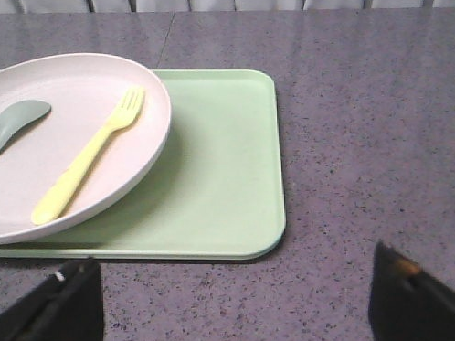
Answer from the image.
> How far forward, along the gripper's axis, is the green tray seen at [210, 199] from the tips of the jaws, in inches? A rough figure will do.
About 9 inches, forward only.
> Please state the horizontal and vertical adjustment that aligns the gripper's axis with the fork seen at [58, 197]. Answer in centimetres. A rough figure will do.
You'd move 14 centimetres to the left and 8 centimetres down.
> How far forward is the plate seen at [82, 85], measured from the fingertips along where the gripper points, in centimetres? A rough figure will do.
37 centimetres from the fingertips.
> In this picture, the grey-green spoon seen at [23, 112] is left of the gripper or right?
That's left.
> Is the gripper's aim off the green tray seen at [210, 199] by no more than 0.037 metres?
No.
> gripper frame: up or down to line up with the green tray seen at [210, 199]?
It's down in the gripper's frame.
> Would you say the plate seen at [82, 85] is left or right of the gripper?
Should be left.
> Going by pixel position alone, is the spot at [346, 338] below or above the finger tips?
The spot at [346, 338] appears below the finger tips in the camera image.
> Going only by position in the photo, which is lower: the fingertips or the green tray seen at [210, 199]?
In the photo, the fingertips appear lower than the green tray seen at [210, 199].
